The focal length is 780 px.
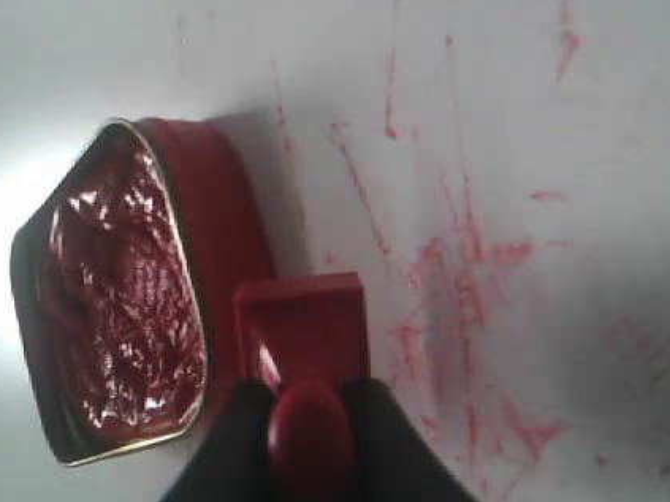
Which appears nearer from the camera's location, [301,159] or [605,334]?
[605,334]

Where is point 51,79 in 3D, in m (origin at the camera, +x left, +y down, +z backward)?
(0.103, -0.062, -0.281)

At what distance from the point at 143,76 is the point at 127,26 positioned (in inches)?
0.71

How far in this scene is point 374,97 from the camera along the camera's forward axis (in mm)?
156

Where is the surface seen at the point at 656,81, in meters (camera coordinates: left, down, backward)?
(-0.046, -0.024, -0.116)

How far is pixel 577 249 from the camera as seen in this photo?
12.6cm

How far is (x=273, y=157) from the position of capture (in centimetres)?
18.2

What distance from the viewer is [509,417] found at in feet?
0.45

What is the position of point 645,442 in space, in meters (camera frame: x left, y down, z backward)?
(-0.046, 0.029, -0.121)

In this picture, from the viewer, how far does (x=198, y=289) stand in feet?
0.56

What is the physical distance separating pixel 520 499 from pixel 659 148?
0.209 feet

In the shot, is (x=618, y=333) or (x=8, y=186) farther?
(x=8, y=186)

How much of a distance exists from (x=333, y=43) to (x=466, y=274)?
58 millimetres

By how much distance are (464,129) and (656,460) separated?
0.06 meters

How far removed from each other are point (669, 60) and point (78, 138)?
205 millimetres

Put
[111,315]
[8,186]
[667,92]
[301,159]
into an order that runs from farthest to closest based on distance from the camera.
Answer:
[8,186] > [111,315] > [301,159] > [667,92]

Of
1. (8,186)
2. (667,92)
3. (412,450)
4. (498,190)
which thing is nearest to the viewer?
(412,450)

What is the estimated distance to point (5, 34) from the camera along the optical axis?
315mm

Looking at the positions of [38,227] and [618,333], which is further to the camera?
[38,227]

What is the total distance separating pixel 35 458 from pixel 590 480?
10.66 inches

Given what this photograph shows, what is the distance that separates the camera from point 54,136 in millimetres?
283

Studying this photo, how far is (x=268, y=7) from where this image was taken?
0.589 feet

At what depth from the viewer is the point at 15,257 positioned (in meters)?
0.26
